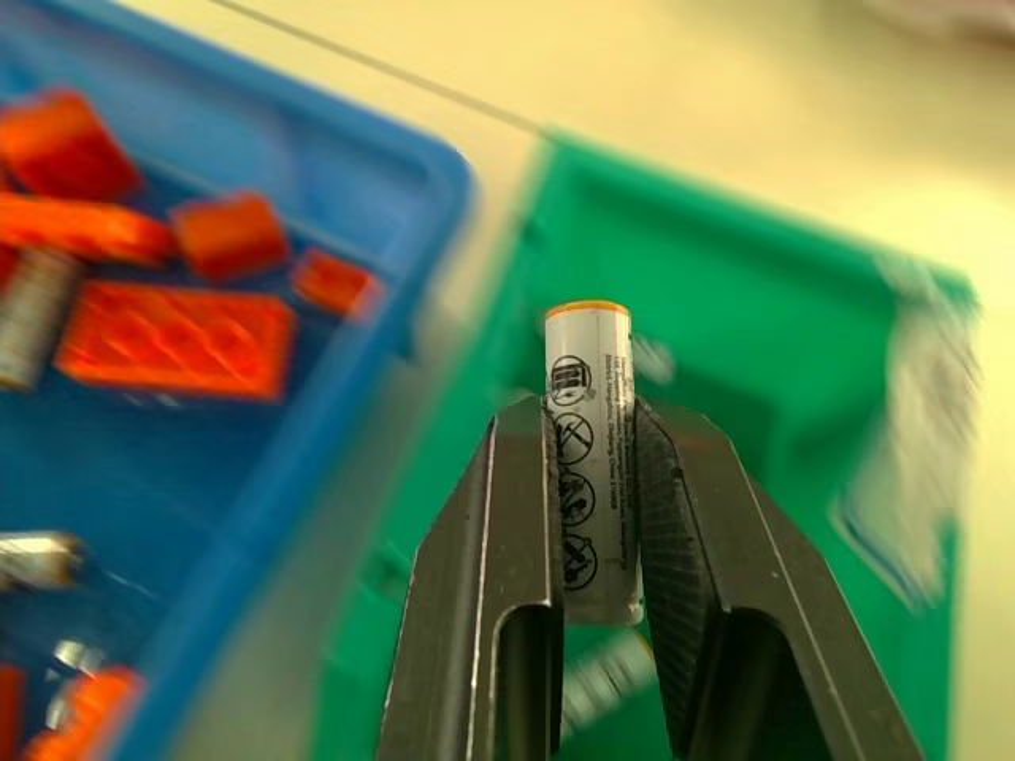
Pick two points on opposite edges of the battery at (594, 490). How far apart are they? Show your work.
Real size ≈ 4.7 cm
Edges: (587, 301), (599, 625)
Size in the image = sqrt((599 - 587)^2 + (625 - 301)^2) = 324 px
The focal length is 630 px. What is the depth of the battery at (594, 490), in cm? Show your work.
Distance from the camera = focal length * real size / size in the image = 630 * 4.7 / 324 = 9.1 cm
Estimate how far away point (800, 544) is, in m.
0.06
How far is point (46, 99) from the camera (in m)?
0.20
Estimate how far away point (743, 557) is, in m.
0.06
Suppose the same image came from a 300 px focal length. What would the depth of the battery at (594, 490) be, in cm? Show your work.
Distance from the camera = focal length * real size / size in the image = 300 * 4.7 / 324 = 4.4 cm
